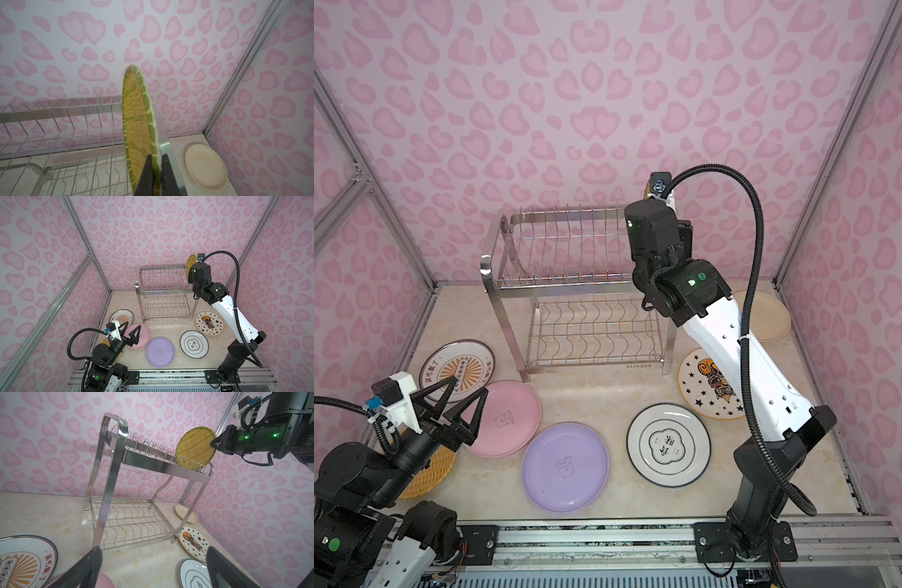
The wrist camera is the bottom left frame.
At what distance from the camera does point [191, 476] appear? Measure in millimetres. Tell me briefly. About 388 millimetres from the camera.
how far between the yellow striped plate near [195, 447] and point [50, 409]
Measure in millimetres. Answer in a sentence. That's roughly 598 millimetres.
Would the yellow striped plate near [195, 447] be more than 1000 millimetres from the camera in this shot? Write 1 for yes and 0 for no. 0
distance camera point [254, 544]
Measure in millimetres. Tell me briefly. 651 millimetres, roughly.
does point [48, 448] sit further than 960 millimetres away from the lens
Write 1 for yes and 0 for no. 0
